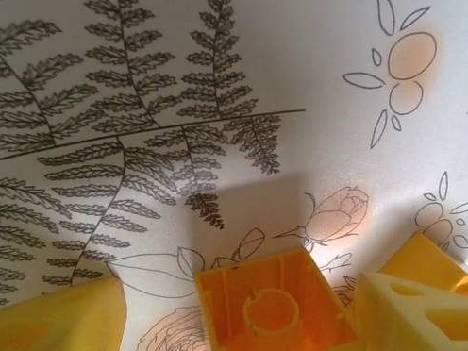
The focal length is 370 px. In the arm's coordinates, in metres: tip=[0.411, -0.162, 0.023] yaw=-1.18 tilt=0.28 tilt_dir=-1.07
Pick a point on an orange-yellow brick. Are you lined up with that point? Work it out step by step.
Orange-yellow brick: pixel (269, 316)
Going straight down, the gripper lands at: (235, 279)
Error right in the image ≈ 0.007 m
Error up in the image ≈ -0.009 m
Image right, in the arm's axes = (cos(yaw), sin(yaw)) = (cos(-1.18), sin(-1.18)) = (0.381, -0.925)
Image up, in the arm's axes = (-sin(yaw), cos(yaw)) = (0.925, 0.381)
Move = error right × image right + error up × image up = 0.007 × (0.381, -0.925) + (-0.009) × (0.925, 0.381) = (-0.006, -0.010) m
New position = tip + move = (0.411, -0.162) + (-0.006, -0.010) = (0.405, -0.172) m
Distance to move = √((-0.006)² + (-0.010)²) = 0.012 m
Lined up (within 0.02 m)? 0.012 < 0.02, so yes
